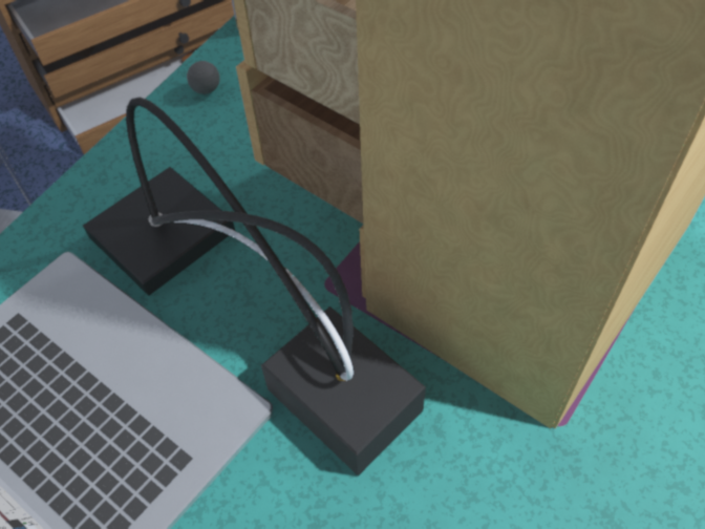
Question: Check: the laptop at pixel [67, 416] nearer than 50 cm to camera? Write 1 for yes and 0 for no.
Answer: 0

Question: Check: the ball at pixel [203, 77] nearer than 220 cm to camera? Write 1 for yes and 0 for no.
Answer: 1

Question: Check: point [421, 325] nearer than 40 cm to camera? Write 1 for yes and 0 for no.
Answer: 0

Question: Check: point [156, 139] nearer than 60 cm to camera? Write 1 for yes and 0 for no.
Answer: 0

Question: Check: point [200, 447] nearer than 150 cm to camera? Write 1 for yes and 0 for no.
Answer: 1

Question: Check: point [612, 352] nearer than 54 cm to camera? Write 1 for yes and 0 for no.
Answer: 0

Question: i need the depth for point [193, 68]
I need it in centimetres. Digits only.
Answer: 97.6

